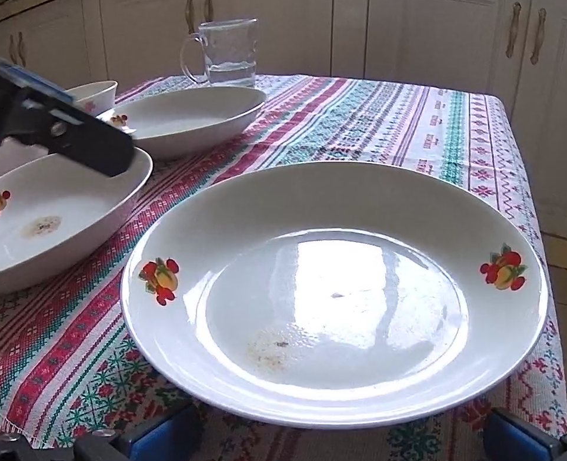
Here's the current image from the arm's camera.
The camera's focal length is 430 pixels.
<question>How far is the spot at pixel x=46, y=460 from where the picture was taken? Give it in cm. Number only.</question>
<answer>7.6</answer>
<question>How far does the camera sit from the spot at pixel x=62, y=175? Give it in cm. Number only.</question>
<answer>33.7</answer>
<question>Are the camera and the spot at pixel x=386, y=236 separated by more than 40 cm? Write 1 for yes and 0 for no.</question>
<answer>0</answer>
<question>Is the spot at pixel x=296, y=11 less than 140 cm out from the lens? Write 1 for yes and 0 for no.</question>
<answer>1</answer>
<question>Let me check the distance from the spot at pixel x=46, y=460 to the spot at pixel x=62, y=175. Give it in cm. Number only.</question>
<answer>31.0</answer>
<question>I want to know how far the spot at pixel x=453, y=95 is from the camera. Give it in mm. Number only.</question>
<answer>570</answer>
